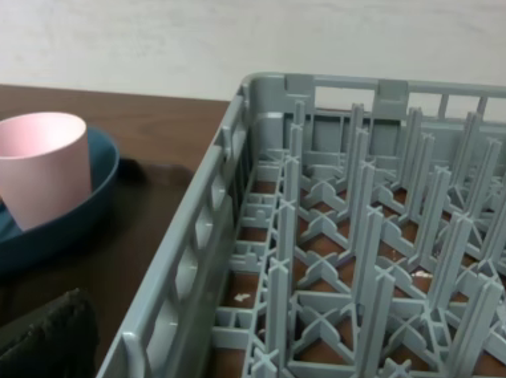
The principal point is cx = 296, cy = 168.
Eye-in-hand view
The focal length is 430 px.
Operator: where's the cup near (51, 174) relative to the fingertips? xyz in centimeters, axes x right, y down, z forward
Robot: -17.8, -3.0, 21.7
